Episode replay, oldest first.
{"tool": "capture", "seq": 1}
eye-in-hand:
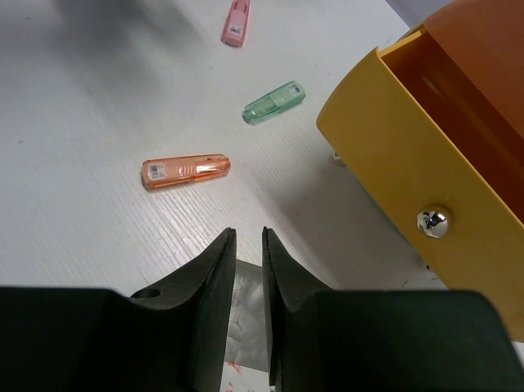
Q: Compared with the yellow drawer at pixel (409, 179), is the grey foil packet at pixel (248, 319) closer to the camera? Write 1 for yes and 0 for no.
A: 0
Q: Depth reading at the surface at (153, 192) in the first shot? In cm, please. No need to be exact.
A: About 30 centimeters from the camera.
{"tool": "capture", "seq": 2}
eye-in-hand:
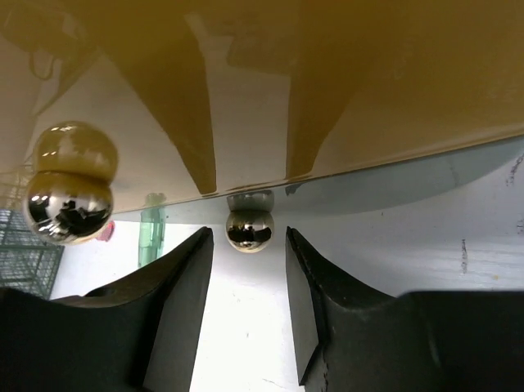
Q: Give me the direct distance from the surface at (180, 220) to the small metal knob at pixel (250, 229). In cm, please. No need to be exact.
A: My estimate is 14 centimeters.
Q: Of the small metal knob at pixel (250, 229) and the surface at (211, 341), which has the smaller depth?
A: The small metal knob at pixel (250, 229).
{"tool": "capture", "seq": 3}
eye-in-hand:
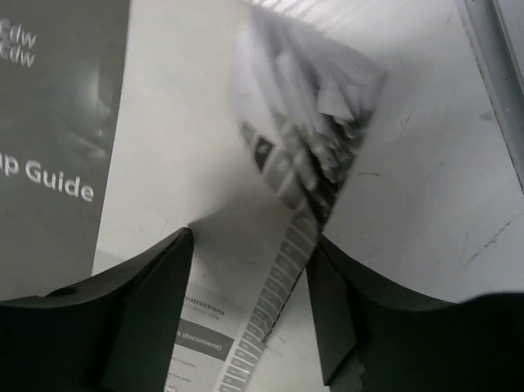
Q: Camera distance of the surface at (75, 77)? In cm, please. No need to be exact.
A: 13 centimeters or so.
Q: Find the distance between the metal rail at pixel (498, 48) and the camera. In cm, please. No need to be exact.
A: 12 centimeters from the camera.
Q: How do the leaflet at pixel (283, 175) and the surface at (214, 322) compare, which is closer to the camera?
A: That's the leaflet at pixel (283, 175).
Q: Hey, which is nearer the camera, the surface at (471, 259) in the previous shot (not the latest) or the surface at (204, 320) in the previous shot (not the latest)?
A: The surface at (471, 259) in the previous shot (not the latest) is closer to the camera.
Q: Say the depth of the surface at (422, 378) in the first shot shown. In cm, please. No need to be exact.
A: Looks like 3 centimeters.
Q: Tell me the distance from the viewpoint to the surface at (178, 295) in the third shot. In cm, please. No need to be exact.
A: Estimated at 12 centimeters.
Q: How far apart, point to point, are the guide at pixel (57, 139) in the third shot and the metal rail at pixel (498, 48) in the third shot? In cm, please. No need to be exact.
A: About 18 centimeters apart.
